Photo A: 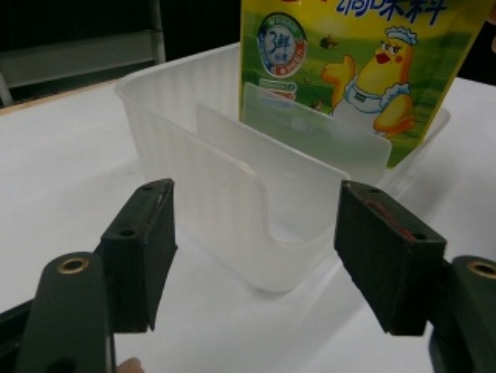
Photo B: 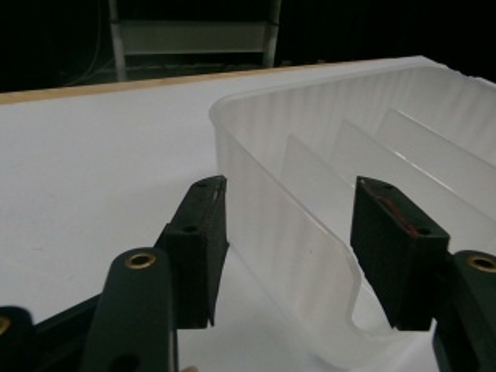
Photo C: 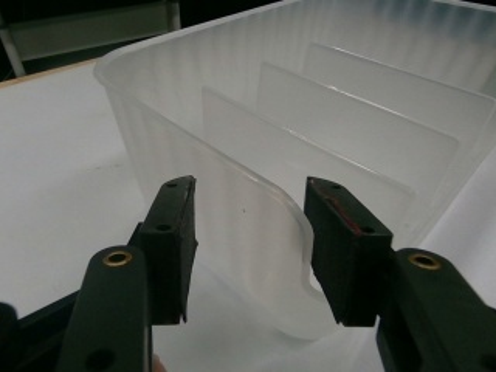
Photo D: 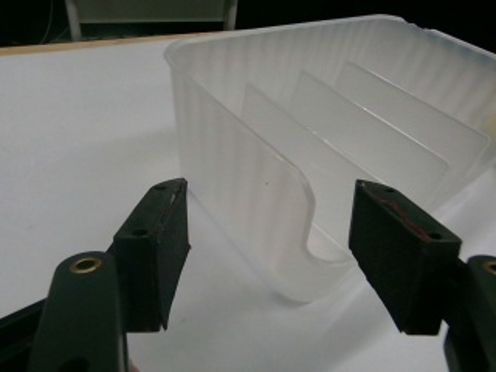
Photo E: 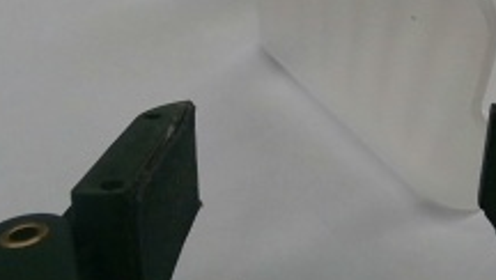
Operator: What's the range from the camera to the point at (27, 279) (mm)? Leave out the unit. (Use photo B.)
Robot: 200
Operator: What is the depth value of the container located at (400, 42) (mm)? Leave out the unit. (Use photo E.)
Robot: 146
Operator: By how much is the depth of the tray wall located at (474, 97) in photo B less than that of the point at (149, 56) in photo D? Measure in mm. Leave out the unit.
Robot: 96
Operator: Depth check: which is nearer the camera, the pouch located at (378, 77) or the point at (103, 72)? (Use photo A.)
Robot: pouch located at (378, 77)
